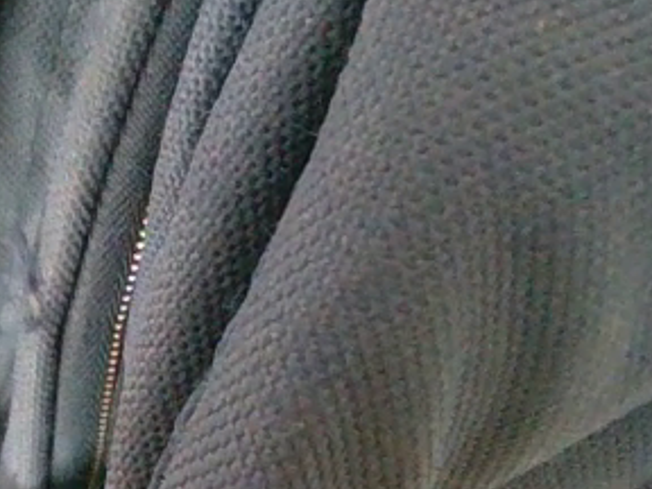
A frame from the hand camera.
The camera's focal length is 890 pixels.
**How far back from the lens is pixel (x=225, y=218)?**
2.6 inches

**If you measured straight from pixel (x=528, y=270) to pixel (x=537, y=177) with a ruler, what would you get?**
0.3 inches

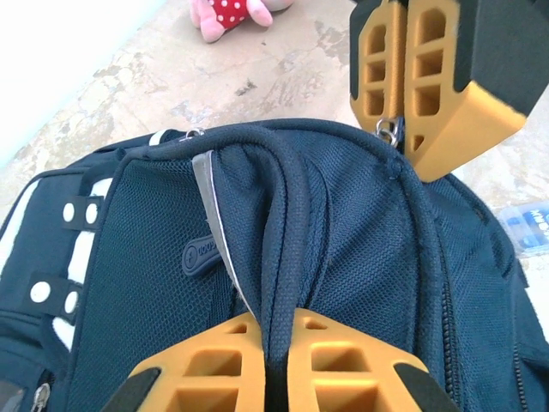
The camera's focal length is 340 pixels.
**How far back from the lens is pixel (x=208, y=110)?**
17.4 inches

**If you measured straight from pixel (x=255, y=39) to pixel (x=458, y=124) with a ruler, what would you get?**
18.3 inches

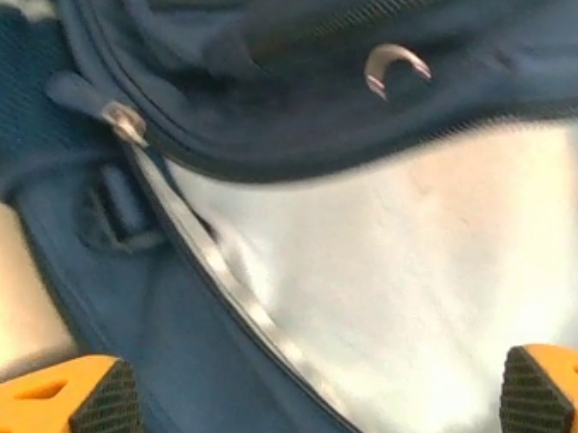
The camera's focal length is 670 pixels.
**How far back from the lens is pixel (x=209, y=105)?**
9.5 inches

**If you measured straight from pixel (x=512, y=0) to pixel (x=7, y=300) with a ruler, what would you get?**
8.8 inches

